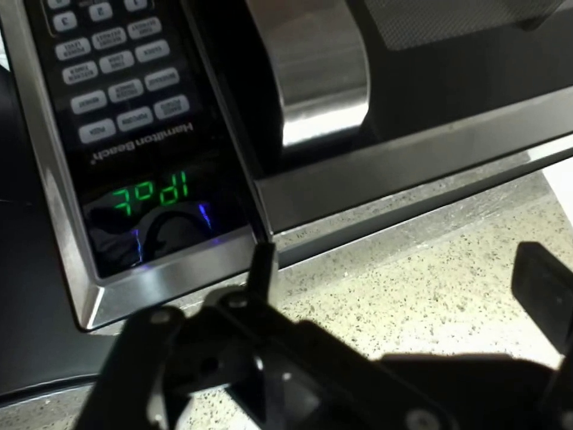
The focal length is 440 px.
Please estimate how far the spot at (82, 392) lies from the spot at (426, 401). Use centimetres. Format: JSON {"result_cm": 31.5}
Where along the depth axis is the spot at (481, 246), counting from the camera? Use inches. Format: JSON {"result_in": 22.8}
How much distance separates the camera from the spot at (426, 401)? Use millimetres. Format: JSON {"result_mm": 72}
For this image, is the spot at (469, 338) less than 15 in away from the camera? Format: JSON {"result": false}
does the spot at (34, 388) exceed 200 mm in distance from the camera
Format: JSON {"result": true}
